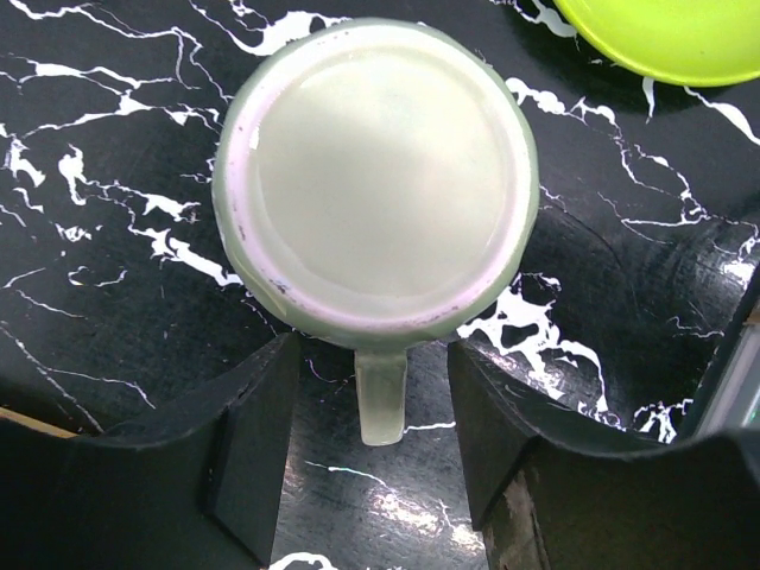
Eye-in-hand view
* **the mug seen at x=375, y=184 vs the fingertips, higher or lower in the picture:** higher
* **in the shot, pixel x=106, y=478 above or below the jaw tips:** below
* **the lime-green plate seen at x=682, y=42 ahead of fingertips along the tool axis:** 12.3 cm
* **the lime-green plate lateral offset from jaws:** right 12.7 cm
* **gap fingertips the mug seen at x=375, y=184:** 6.2 cm
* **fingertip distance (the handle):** 2.2 cm
